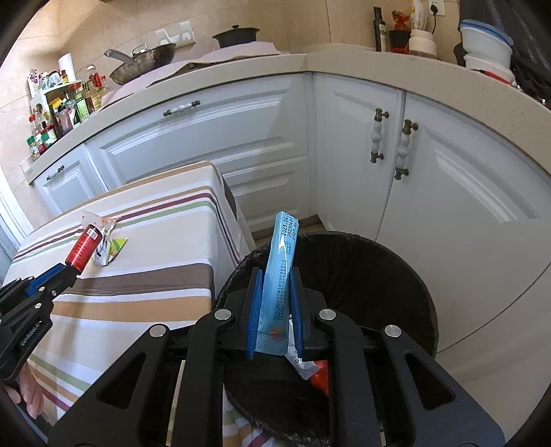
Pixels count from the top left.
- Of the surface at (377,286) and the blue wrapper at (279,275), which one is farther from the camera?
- Probably the surface at (377,286).
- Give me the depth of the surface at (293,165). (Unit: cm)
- Close to 77.1 cm.
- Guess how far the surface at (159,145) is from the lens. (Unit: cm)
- It's 58.2 cm away.
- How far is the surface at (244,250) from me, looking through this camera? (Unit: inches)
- 17.0 in from the camera.
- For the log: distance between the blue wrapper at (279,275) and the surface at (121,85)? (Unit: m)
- roughly 0.987 m
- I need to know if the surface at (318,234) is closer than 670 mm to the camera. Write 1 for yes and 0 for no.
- 1
